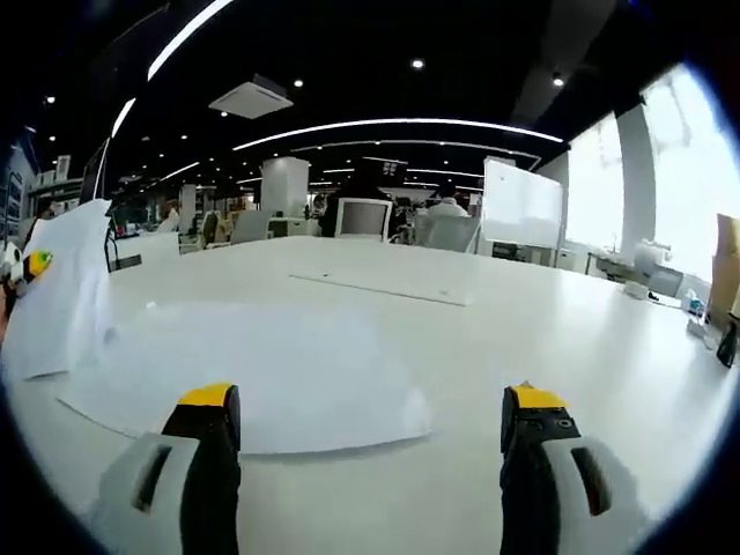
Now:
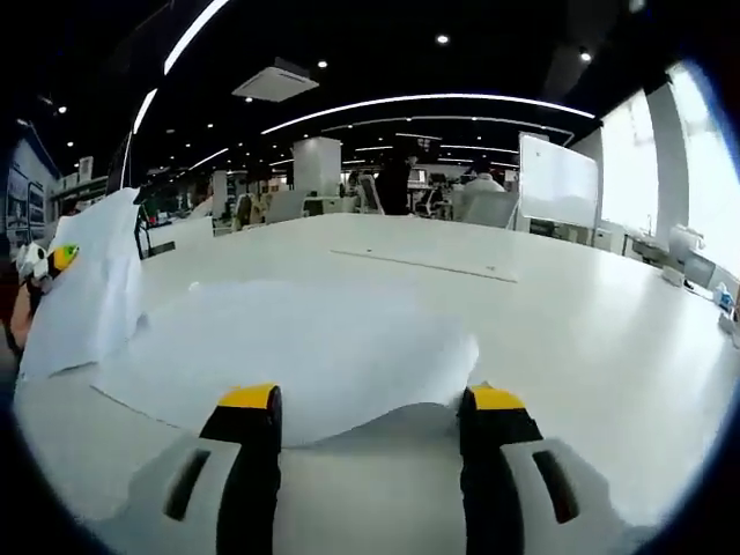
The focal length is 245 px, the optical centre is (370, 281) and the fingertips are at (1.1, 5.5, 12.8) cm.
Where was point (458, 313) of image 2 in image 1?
[410, 339]
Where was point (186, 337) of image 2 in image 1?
[152, 353]
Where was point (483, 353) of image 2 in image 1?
[434, 379]
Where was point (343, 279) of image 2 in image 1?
[299, 303]
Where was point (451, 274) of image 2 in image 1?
[405, 299]
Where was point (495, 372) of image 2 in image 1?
[451, 397]
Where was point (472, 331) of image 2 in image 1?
[422, 357]
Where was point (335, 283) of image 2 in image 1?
[291, 307]
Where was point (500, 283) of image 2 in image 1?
[453, 308]
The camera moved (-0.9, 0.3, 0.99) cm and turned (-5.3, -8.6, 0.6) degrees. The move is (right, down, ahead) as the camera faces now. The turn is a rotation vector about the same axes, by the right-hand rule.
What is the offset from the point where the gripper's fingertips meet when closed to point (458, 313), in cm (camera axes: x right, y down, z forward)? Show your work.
Same point in image 1: (410, 339)
Lens distortion: too large to triangulate
Depth by eye ≈ 21.0 cm
Right of the camera ≈ 8.0 cm
Down from the camera ≈ 3.0 cm
Offset = (right, down, depth) - fingertips = (8.0, 3.0, 21.0) - (1.1, 5.5, 12.8) = (6.9, -2.5, 8.2) cm
Would closing now pinch that exact spot? no
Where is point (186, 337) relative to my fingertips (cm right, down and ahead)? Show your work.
Same point in image 1: (152, 353)
Lens distortion: too large to triangulate
Depth by eye ≈ 16.1 cm
Right of the camera ≈ -15.7 cm
Down from the camera ≈ 4.8 cm
Offset = (right, down, depth) - fingertips = (-15.7, 4.8, 16.1) - (1.1, 5.5, 12.8) = (-16.8, -0.7, 3.3) cm
Would closing now pinch that exact spot? no
